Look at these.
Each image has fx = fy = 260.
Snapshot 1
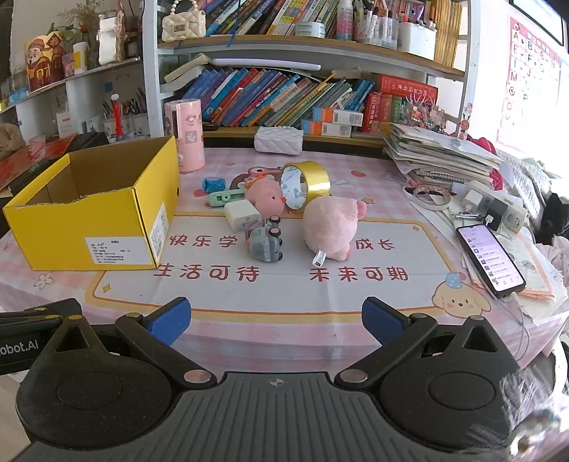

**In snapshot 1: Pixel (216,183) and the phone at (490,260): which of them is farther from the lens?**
pixel (216,183)

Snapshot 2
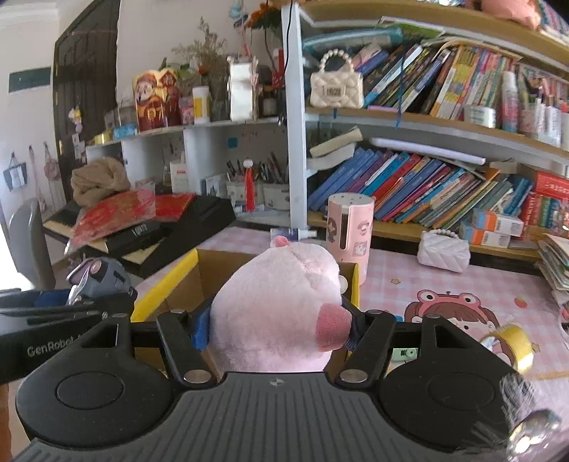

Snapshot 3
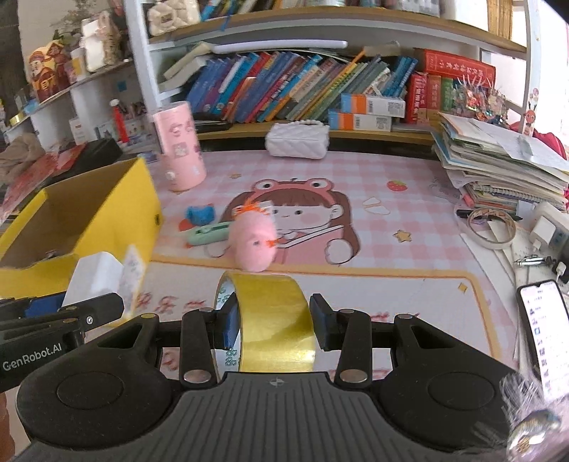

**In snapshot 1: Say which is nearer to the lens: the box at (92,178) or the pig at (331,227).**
pig

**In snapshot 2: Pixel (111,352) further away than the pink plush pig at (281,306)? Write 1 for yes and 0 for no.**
0

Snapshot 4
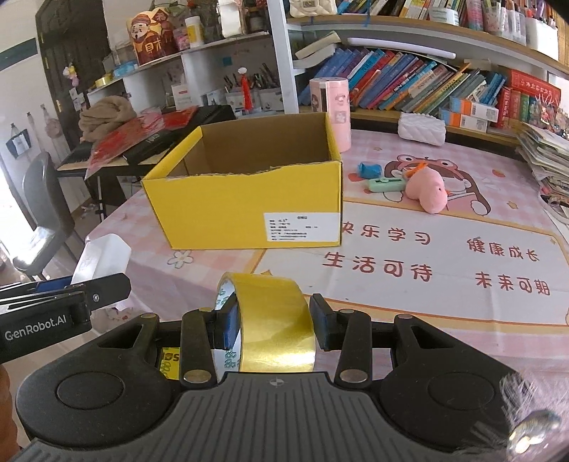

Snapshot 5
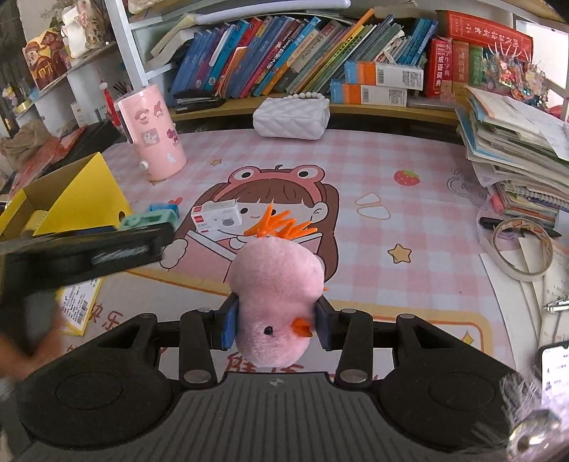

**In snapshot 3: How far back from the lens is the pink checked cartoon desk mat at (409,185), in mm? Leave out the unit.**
431

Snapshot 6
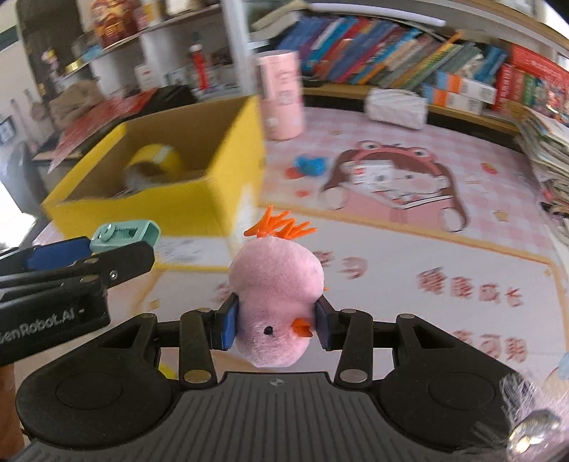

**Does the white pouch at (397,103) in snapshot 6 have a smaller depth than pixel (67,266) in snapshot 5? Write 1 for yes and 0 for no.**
0

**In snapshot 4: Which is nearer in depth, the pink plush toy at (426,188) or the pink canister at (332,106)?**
pink plush toy

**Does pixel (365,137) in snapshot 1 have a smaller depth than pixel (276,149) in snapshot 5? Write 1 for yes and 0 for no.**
0

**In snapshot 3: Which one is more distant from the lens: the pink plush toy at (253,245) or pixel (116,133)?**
pixel (116,133)

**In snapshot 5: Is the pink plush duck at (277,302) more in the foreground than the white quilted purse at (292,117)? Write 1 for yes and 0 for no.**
1

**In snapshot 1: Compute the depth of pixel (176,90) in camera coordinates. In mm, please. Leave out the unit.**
714

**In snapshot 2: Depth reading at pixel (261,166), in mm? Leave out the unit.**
876

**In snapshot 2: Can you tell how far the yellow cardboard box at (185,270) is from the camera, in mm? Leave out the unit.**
355

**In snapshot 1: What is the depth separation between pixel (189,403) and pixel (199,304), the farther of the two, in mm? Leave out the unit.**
233

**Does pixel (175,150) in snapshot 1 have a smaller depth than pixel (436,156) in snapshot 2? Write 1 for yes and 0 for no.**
1

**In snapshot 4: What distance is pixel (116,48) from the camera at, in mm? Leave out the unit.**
1034

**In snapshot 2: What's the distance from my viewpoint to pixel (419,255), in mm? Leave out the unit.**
519

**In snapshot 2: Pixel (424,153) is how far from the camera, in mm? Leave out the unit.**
555

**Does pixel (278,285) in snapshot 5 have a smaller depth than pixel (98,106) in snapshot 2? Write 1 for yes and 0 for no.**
1

